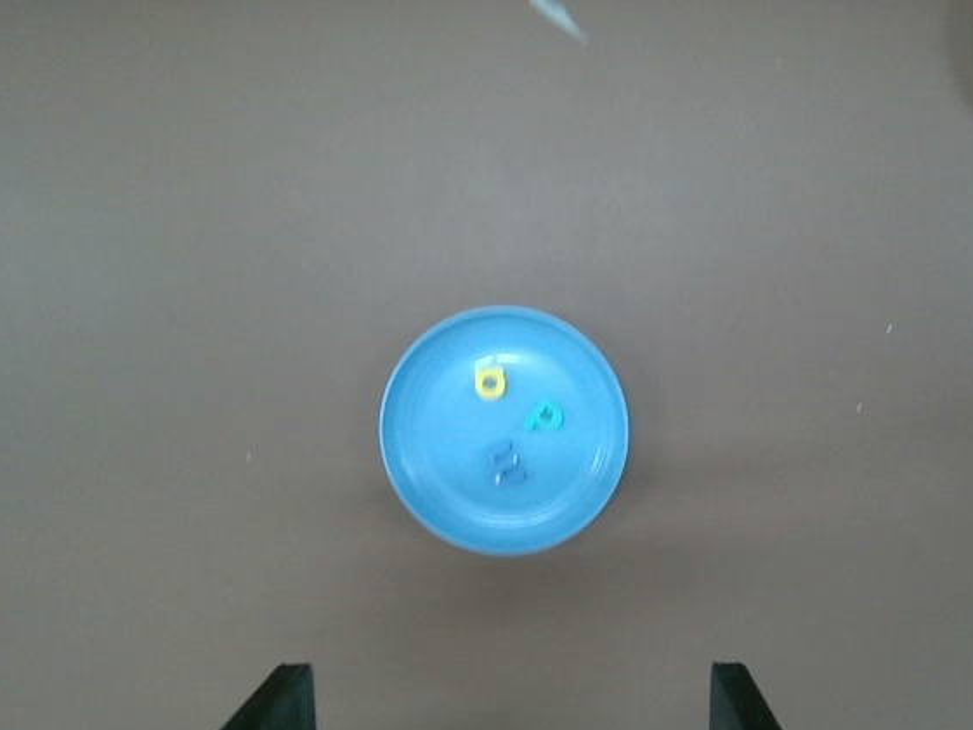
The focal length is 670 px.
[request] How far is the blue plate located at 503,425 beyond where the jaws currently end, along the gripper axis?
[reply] 0.39 m forward.
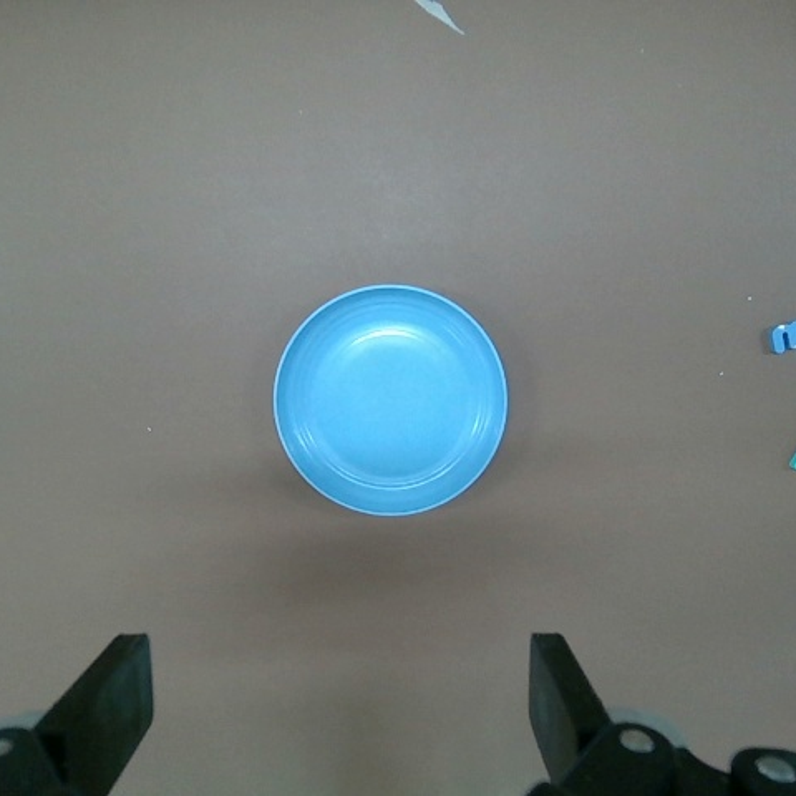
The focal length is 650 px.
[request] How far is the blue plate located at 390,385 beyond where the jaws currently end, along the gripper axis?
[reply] 0.40 m forward.
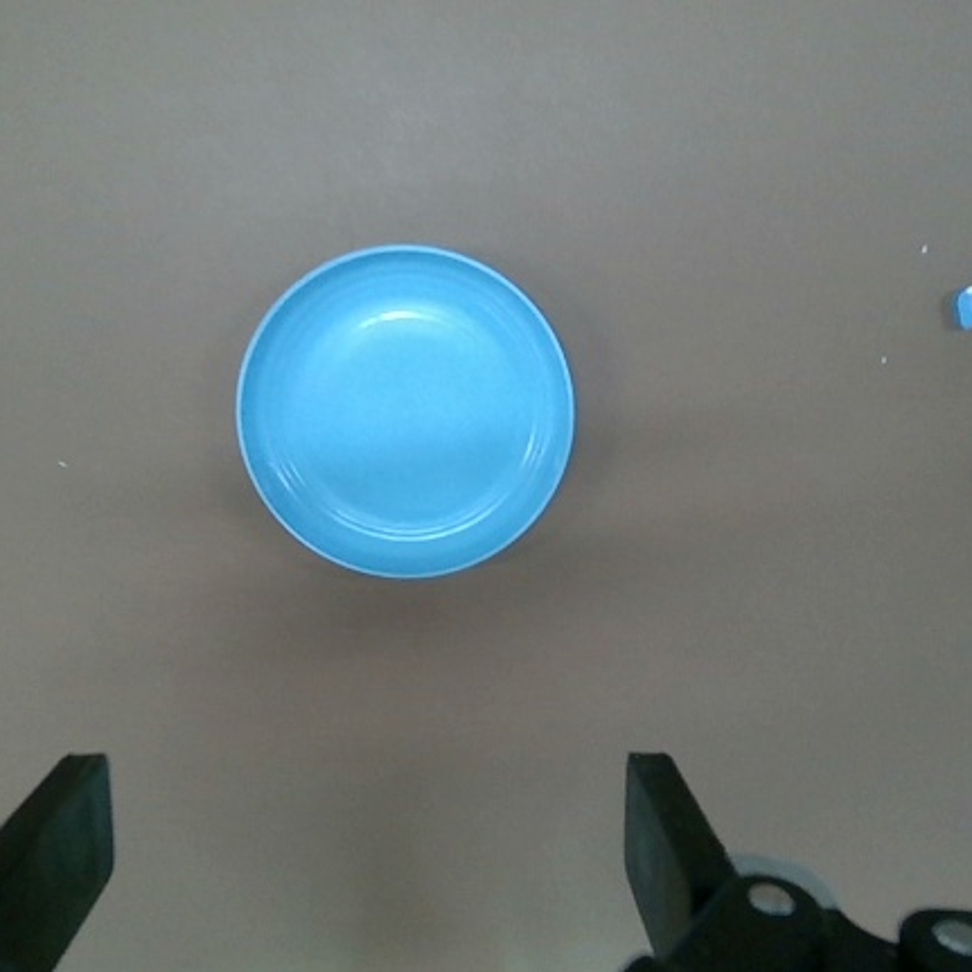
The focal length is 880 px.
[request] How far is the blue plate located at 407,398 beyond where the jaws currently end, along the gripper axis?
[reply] 0.37 m forward.
